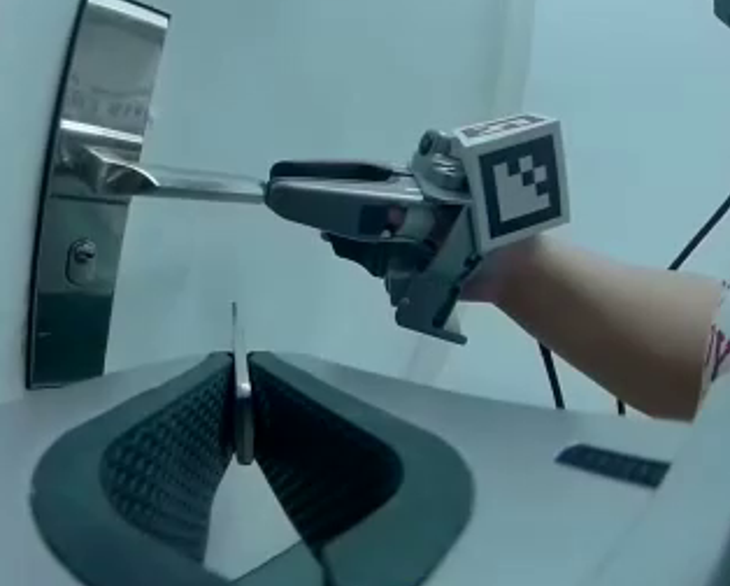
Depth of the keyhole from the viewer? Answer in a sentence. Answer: Relative to the camera, the keyhole sits at a depth of 20.6 centimetres.
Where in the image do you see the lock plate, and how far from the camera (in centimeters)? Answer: <105, 80>, 16.1 centimetres
